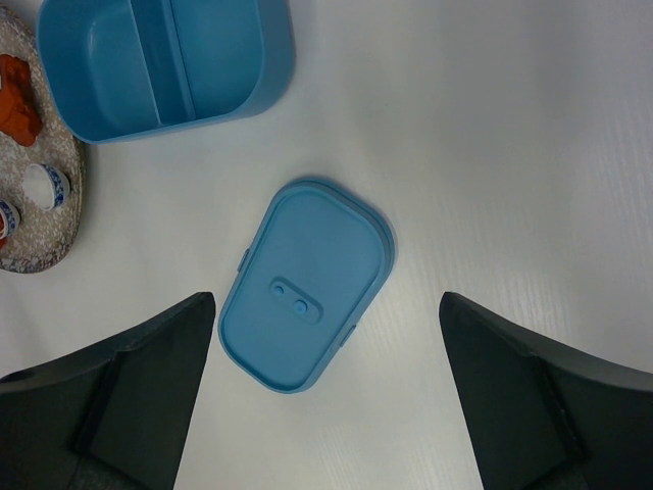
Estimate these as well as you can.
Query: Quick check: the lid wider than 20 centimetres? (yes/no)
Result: No
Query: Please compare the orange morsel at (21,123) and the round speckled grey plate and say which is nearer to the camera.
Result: The orange morsel
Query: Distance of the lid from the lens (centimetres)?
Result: 29 centimetres
